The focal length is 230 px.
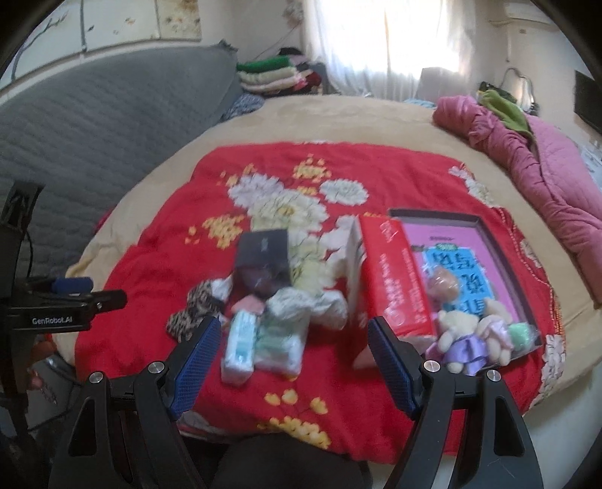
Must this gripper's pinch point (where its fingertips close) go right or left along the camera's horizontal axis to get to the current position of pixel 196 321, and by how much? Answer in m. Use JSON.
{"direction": "left", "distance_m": 0.120}

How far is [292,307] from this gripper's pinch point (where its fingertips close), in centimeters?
9.5

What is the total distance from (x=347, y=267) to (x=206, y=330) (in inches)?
9.67

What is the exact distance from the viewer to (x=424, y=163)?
57.0 cm

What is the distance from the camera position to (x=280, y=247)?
314 mm

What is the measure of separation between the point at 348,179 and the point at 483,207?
0.35 m

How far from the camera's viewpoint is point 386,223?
0.955 ft

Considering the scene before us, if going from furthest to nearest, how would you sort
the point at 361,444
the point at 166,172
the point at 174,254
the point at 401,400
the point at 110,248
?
the point at 166,172
the point at 110,248
the point at 174,254
the point at 361,444
the point at 401,400

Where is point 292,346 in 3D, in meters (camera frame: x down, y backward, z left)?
(0.094, -0.232, 0.004)

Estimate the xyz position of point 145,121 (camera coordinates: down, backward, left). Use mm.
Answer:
(-539, -656, 599)

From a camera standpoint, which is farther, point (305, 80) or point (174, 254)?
point (305, 80)

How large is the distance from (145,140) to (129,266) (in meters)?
0.61

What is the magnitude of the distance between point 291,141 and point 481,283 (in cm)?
72.0

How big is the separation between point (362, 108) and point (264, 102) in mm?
735

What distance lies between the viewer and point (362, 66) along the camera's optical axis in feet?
6.11

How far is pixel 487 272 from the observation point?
311 millimetres

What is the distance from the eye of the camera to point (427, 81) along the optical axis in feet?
6.09

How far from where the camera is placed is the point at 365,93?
2.08 meters

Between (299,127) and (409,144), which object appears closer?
(409,144)

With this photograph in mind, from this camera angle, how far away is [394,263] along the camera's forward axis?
24.4 cm

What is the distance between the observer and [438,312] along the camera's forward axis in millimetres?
261

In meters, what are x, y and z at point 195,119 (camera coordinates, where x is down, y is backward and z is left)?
(-0.716, -0.968, 0.524)

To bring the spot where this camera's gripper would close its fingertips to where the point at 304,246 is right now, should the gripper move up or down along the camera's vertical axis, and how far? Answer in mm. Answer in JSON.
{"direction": "up", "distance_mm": 55}

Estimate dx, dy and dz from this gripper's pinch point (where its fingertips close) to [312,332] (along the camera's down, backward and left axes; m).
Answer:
(0.057, -0.150, -0.019)

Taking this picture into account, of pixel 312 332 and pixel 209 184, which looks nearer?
pixel 312 332

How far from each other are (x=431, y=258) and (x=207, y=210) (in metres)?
0.47

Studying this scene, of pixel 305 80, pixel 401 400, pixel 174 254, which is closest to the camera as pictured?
pixel 401 400
